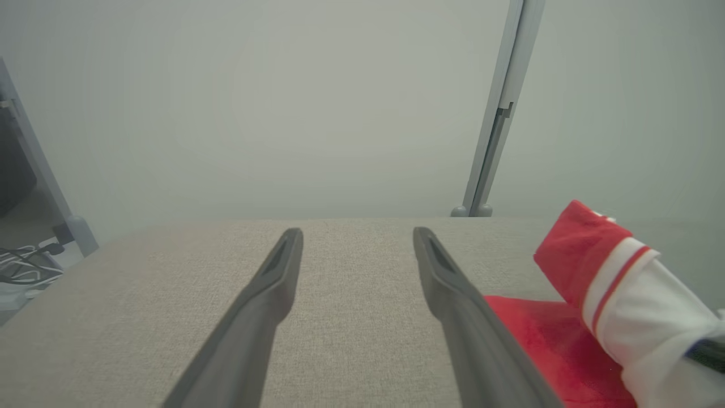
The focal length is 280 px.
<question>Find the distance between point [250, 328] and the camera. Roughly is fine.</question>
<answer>Around 7 centimetres.</answer>
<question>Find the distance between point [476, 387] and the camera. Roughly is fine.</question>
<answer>Around 6 centimetres.</answer>
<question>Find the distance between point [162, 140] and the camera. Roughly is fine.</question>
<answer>Around 58 centimetres.</answer>
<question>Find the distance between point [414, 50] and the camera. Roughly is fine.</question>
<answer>Around 56 centimetres.</answer>
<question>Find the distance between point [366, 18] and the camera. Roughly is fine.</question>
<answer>Around 52 centimetres.</answer>
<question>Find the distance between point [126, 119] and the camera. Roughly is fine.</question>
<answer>Around 55 centimetres.</answer>
